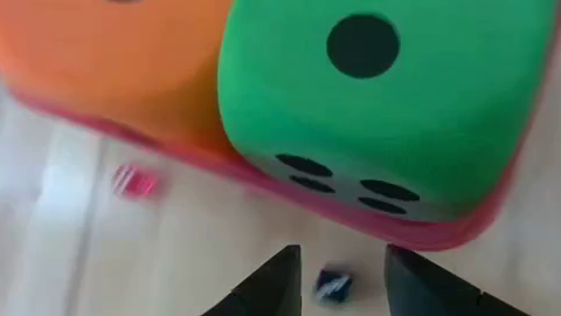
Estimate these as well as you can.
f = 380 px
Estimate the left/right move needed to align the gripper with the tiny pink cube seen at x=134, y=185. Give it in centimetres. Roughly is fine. 10 centimetres to the left
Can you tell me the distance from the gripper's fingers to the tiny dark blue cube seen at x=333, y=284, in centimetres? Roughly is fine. about 6 centimetres
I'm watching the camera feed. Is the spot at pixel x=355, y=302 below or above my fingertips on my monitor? below
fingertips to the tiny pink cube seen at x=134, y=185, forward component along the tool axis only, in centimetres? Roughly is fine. about 9 centimetres
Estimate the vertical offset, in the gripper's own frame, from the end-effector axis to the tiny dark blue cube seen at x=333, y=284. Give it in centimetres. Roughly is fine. 4 centimetres down
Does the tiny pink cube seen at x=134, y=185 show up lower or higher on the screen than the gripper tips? higher
